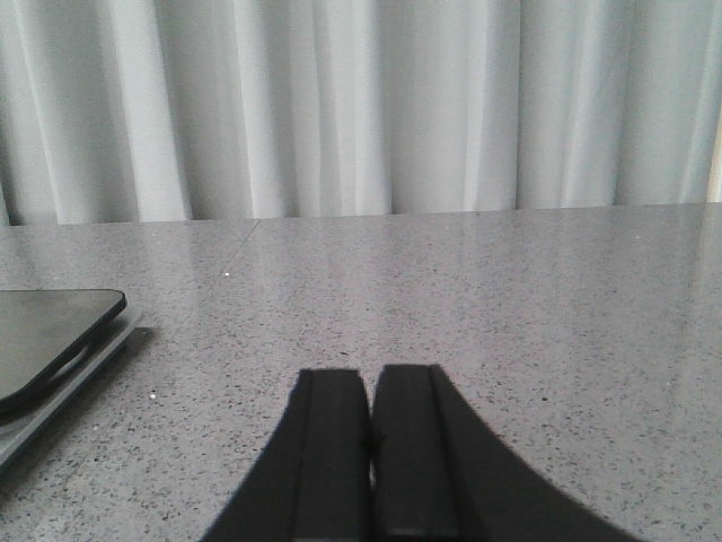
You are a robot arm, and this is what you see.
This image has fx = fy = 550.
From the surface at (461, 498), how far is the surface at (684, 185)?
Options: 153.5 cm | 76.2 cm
76.2 cm
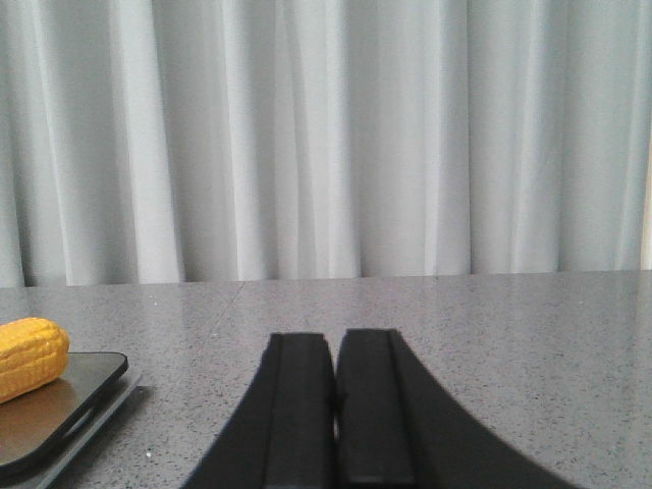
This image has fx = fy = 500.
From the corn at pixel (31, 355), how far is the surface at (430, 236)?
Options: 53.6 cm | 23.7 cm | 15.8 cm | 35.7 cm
53.6 cm
